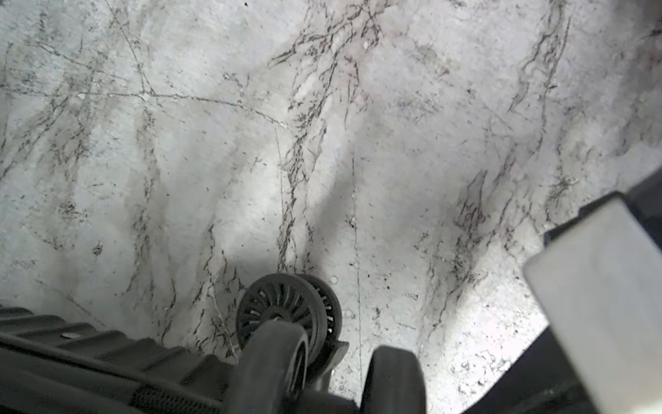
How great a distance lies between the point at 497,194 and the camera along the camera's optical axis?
0.268 metres

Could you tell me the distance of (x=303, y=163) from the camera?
263 millimetres

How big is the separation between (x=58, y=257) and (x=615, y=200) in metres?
0.281

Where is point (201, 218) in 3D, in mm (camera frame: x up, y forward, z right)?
(-8, 258, -79)

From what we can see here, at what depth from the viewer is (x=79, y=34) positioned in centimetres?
25.9

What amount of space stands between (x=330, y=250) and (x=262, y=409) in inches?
7.01

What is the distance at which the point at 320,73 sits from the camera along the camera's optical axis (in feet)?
0.874

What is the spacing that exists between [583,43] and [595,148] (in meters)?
0.063

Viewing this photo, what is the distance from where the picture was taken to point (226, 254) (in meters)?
0.258

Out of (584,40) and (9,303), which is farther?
(584,40)

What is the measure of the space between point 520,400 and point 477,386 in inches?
5.97

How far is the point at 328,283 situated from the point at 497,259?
0.353 feet

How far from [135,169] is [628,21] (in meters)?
0.323

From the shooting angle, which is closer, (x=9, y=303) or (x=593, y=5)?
(x=9, y=303)

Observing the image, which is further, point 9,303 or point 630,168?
point 630,168

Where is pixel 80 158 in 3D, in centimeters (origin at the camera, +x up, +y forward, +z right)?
(2.7, 25.6, -15.2)

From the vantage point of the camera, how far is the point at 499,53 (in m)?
0.273

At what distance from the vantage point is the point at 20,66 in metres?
0.257

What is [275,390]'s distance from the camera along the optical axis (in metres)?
0.088

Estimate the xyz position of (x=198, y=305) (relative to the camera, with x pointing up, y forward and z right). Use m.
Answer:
(-0.057, 0.255, -0.081)

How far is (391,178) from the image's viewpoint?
26.6 cm
